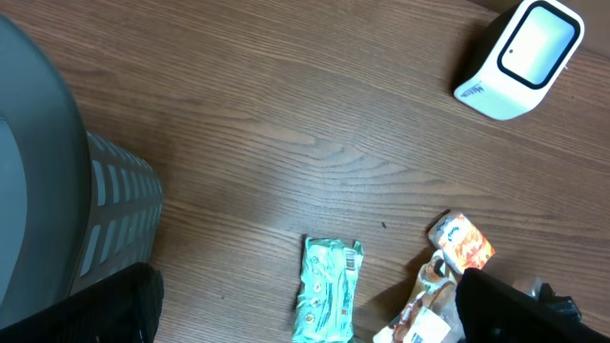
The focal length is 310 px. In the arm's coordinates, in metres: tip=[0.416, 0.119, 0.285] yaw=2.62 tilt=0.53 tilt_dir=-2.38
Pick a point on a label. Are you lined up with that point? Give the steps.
Label: at (431, 327)
Going straight down, the gripper lands at: (265, 211)
Offset right in the picture ~ 0.194 m
Offset up in the picture ~ -0.133 m
Picture right, in the arm's axes = (cos(yaw), sin(yaw)) = (cos(2.62), sin(2.62)) = (-0.867, 0.498)
Picture up, in the arm's axes = (-sin(yaw), cos(yaw)) = (-0.498, -0.867)
Move = offset right * picture right + offset up * picture up = 0.194 * (-0.867, 0.498) + (-0.133) * (-0.498, -0.867) = (-0.102, 0.212) m
Goal = tip + move = (0.416, 0.119) + (-0.102, 0.212) = (0.314, 0.331) m
Length of the move = sqrt((-0.102)**2 + 0.212**2) = 0.235 m
Lined up (within 0.02 m)? 0.235 >= 0.02, so no
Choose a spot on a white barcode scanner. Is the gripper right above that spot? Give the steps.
White barcode scanner: at (532, 37)
Going straight down, the gripper lands at: (265, 211)
Offset right in the picture ~ 0.302 m
Offset up in the picture ~ 0.207 m
Picture right, in the arm's axes = (cos(yaw), sin(yaw)) = (cos(2.62), sin(2.62)) = (-0.867, 0.498)
Picture up, in the arm's axes = (-sin(yaw), cos(yaw)) = (-0.498, -0.867)
Move = offset right * picture right + offset up * picture up = 0.302 * (-0.867, 0.498) + 0.207 * (-0.498, -0.867) = (-0.365, -0.029) m
Goal = tip + move = (0.416, 0.119) + (-0.365, -0.029) = (0.051, 0.090) m
Length of the move = sqrt((-0.365)**2 + (-0.029)**2) = 0.366 m
Lined up (within 0.02 m)? 0.366 >= 0.02, so no
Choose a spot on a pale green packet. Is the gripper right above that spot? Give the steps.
Pale green packet: at (331, 258)
Going straight down, the gripper lands at: (265, 211)
Offset right in the picture ~ 0.078 m
Offset up in the picture ~ -0.055 m
Picture right, in the arm's axes = (cos(yaw), sin(yaw)) = (cos(2.62), sin(2.62)) = (-0.867, 0.498)
Picture up, in the arm's axes = (-sin(yaw), cos(yaw)) = (-0.498, -0.867)
Move = offset right * picture right + offset up * picture up = 0.078 * (-0.867, 0.498) + (-0.055) * (-0.498, -0.867) = (-0.040, 0.087) m
Goal = tip + move = (0.416, 0.119) + (-0.040, 0.087) = (0.376, 0.206) m
Length of the move = sqrt((-0.040)**2 + 0.087**2) = 0.096 m
Lined up (within 0.02 m)? 0.096 >= 0.02, so no
